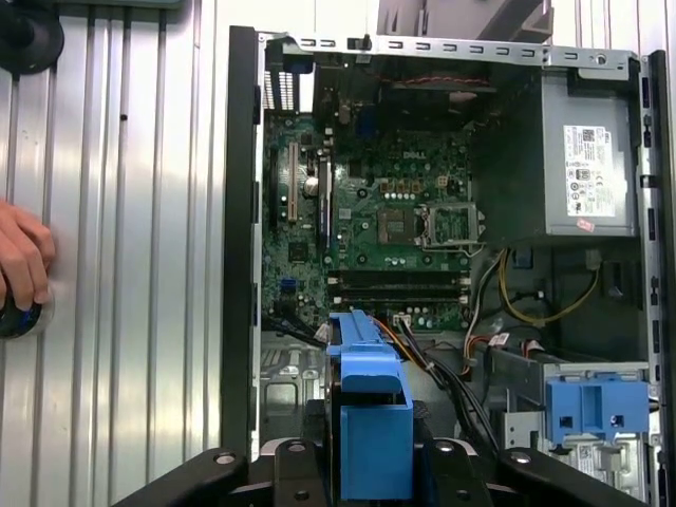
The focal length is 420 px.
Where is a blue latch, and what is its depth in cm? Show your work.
Pixel: (604, 406)
Opposite edges: (546, 411), (647, 403)
Apparent size = √((647 - 546)² + (411 - 403)²) = 101 px
Physical size ≈ 8.4 cm
Depth = focal length × physical size / apparent size = 420 × 8.4 / 101 = 34.9 cm
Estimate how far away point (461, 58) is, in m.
0.33
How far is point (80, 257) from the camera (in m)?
0.47
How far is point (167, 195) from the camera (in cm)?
47.7
